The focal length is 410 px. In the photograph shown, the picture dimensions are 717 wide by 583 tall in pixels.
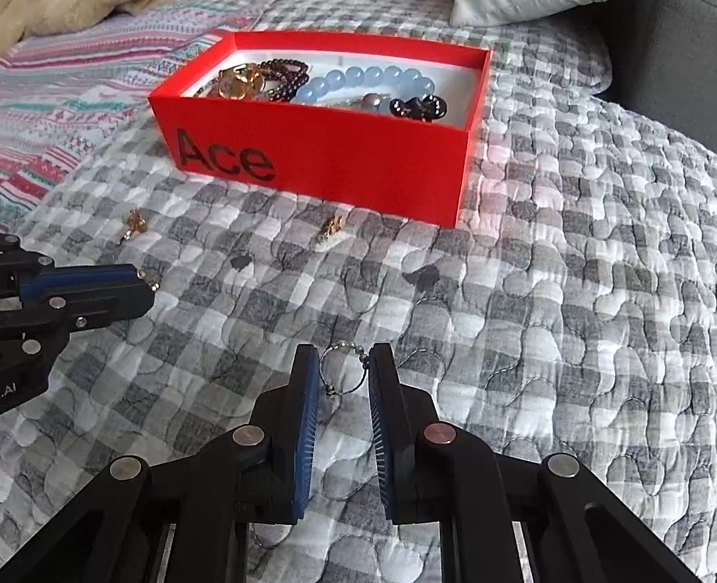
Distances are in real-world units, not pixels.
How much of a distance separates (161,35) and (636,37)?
0.663 m

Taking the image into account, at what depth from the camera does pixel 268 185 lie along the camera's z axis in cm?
21.9

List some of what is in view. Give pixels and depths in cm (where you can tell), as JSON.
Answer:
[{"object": "thin silver ring", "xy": [342, 369]}, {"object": "gold earring", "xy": [332, 227], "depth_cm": 19.7}]

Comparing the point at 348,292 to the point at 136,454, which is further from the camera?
the point at 348,292

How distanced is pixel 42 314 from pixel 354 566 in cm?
13.6

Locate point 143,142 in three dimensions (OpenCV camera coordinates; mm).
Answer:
(-161, -108, 258)

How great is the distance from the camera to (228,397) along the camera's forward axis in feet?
0.494

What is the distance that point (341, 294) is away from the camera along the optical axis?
17.7cm

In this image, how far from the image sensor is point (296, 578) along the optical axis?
110mm

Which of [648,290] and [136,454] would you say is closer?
[136,454]

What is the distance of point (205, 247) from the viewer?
7.75 inches

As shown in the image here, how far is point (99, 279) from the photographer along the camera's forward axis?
0.142 metres

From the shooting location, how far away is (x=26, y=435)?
0.133 m

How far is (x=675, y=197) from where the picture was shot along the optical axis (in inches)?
7.83

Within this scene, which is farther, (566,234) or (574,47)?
(574,47)

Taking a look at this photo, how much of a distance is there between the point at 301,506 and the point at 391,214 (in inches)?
6.21

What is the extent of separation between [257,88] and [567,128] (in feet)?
0.687

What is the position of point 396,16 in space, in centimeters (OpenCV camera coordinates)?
(4.9, -32.7, 40.4)
